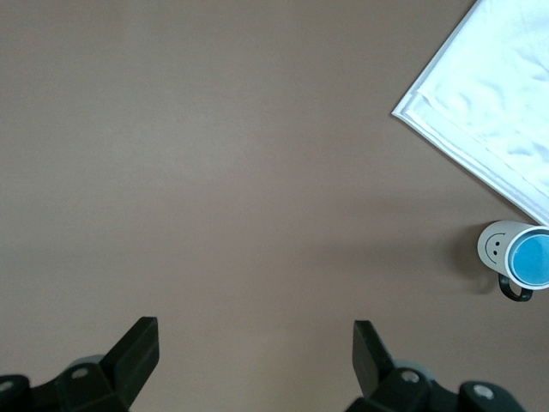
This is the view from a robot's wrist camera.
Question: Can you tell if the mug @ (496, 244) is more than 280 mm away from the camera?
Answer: yes

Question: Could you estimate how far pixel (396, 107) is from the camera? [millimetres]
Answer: approximately 560 mm

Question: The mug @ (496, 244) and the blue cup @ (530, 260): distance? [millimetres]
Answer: approximately 50 mm

